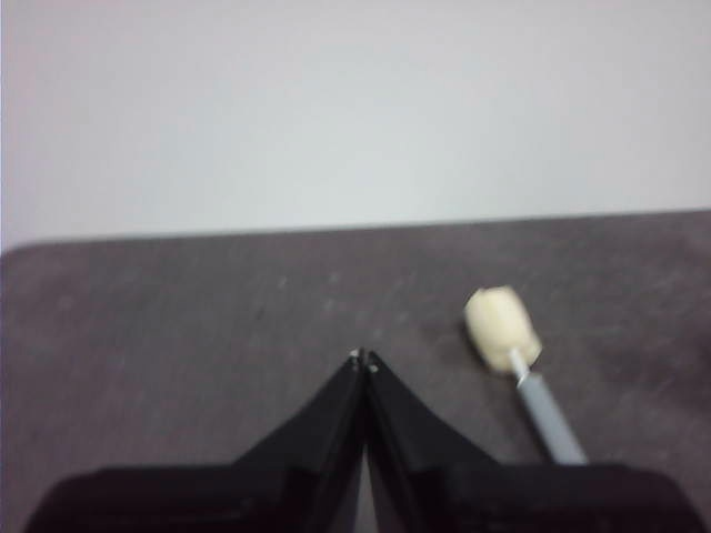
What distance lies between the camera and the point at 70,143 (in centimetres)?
68.6

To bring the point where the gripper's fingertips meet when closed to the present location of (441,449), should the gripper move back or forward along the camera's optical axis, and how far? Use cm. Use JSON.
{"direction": "back", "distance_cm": 4.0}

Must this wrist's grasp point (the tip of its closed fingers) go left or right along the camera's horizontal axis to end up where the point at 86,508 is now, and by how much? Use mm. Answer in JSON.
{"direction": "left", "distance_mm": 30}

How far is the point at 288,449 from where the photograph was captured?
8.3cm

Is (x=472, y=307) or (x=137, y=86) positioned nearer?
(x=472, y=307)

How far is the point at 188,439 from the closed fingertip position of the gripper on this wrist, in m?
0.30

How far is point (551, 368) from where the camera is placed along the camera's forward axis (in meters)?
0.47

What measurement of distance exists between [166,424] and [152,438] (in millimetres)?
15

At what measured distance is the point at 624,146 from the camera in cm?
84.4

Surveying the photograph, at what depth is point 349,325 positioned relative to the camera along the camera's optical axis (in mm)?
531

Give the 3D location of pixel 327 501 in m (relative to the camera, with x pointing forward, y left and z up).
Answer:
(0.081, 0.006, -0.037)

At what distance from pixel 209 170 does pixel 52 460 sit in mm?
471

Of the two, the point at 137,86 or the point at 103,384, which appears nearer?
the point at 103,384

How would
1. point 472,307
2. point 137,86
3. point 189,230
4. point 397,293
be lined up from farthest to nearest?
1. point 189,230
2. point 137,86
3. point 397,293
4. point 472,307

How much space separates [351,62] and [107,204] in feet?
1.32

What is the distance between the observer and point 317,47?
2.276 feet

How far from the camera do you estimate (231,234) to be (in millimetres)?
776

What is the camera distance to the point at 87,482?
55mm

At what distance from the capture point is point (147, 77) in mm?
671

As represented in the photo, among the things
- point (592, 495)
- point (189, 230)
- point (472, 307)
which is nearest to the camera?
point (592, 495)

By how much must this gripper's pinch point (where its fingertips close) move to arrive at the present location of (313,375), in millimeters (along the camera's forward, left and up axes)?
(325, 45, -67)

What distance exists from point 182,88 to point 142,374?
0.42 m

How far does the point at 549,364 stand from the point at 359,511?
24.4 centimetres

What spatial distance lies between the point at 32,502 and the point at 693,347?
57.7 cm

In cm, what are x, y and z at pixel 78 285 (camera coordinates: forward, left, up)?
(60.2, 33.9, -2.2)

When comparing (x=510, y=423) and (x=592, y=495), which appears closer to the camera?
(x=592, y=495)

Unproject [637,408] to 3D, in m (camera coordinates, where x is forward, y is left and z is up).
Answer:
(0.418, -0.225, -0.116)
